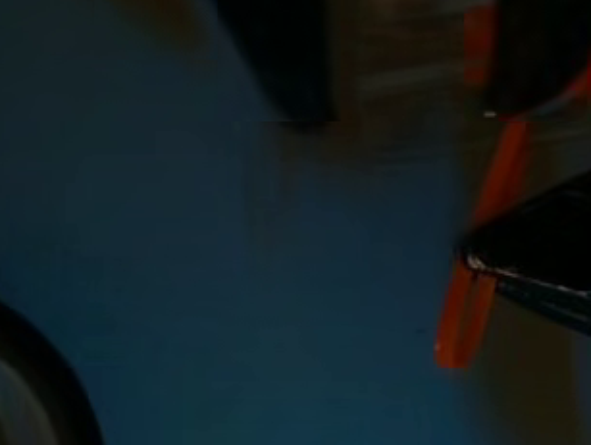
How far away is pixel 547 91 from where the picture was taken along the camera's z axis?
0.093 metres

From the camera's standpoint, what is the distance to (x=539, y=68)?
3.55 inches

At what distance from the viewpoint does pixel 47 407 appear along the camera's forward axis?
100 millimetres

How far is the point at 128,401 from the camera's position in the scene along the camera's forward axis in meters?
0.117

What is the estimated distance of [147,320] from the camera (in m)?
0.122

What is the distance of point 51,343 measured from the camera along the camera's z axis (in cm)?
11.0

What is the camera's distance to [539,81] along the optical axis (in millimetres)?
92

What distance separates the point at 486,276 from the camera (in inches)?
5.07
